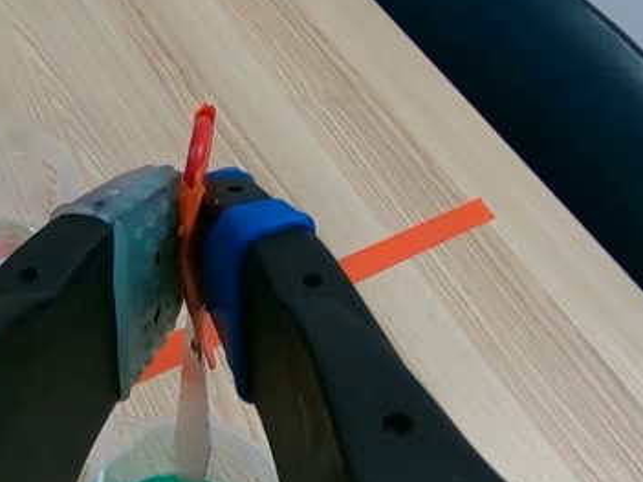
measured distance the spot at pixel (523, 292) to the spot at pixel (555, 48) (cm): 21.8
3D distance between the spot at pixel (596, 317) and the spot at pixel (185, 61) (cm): 35.3
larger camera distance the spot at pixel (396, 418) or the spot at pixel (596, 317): spot at pixel (596, 317)
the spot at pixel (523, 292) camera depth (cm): 51.2
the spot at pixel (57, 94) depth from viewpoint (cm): 49.7
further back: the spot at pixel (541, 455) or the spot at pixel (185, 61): spot at pixel (185, 61)
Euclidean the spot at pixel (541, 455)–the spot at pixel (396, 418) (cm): 41.3
